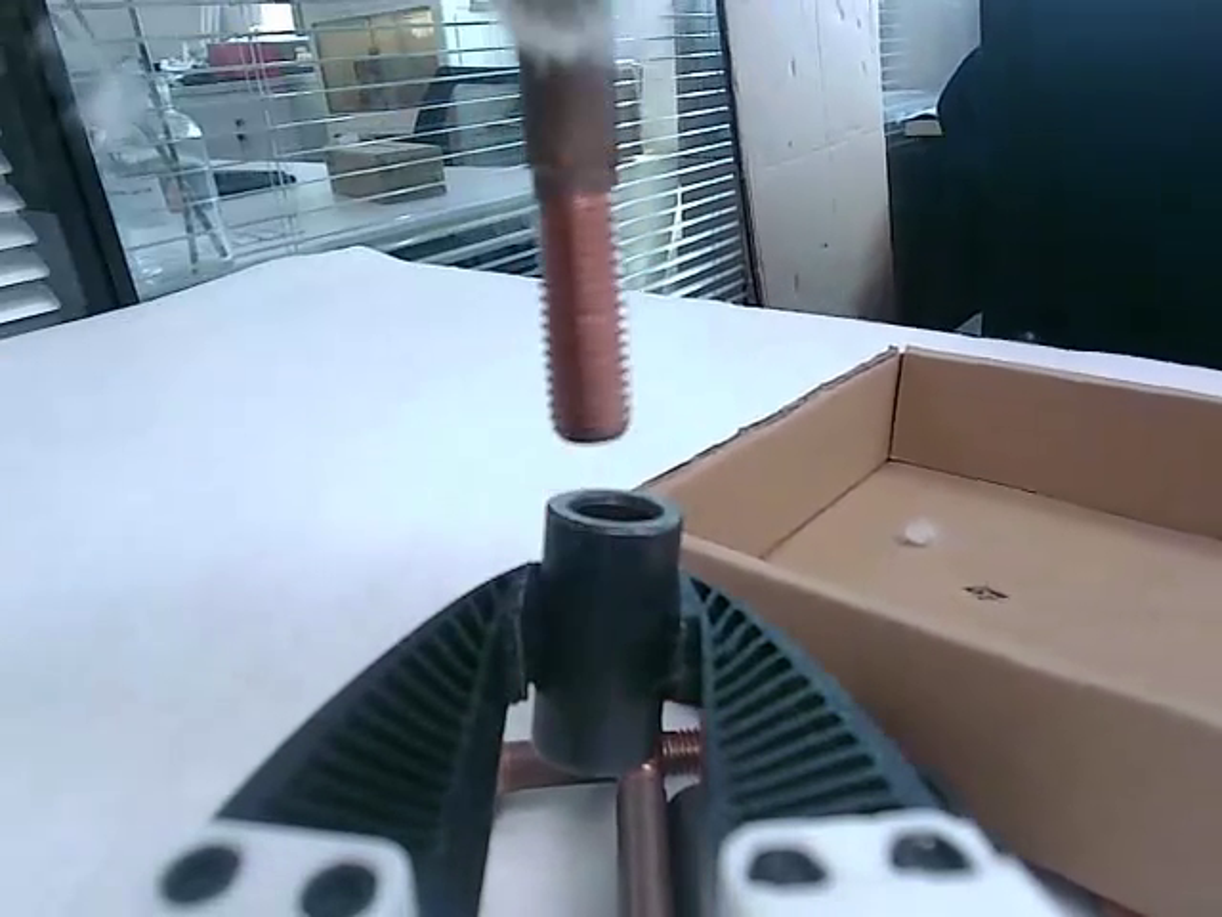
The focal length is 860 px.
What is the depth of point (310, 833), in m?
0.08
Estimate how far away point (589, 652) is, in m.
0.12
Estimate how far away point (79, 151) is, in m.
0.60
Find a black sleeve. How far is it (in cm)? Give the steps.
Pixel: (606, 574)
Opposite edges: (587, 773), (618, 490)
Size in pixels = √((618 - 587)² + (773 - 490)²) = 285 px
Real size ≈ 4.1 cm
Depth = focal length × real size / size in pixels = 860 × 4.1 / 285 = 12.4 cm
